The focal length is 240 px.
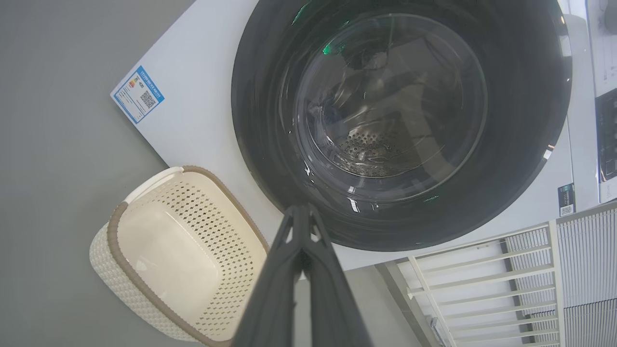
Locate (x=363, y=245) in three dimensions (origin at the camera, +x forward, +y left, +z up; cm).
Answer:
(46.6, -11.0, -12.0)

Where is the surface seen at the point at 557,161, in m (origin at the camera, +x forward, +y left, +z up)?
(0.348, -0.394, 0.037)

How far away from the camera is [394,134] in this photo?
0.437 metres

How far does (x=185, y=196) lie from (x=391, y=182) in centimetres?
44.5

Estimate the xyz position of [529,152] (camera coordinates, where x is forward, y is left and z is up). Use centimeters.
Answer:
(32.9, -32.6, 4.9)

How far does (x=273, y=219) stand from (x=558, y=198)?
529mm

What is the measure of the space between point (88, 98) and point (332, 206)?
0.519m

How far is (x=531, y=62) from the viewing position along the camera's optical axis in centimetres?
28.5

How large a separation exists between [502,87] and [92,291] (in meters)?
0.694

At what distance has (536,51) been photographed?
27.8 centimetres

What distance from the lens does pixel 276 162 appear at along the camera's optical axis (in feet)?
1.475

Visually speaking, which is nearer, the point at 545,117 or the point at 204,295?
the point at 545,117

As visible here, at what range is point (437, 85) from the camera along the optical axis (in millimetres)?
375

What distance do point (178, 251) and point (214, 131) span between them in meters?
0.276

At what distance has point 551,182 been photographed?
362 mm

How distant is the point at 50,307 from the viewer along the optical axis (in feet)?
1.003

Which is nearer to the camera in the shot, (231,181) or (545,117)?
(545,117)

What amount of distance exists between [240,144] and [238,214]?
0.162 m

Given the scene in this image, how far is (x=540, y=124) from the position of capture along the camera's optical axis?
30.7cm

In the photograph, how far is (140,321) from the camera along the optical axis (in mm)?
408
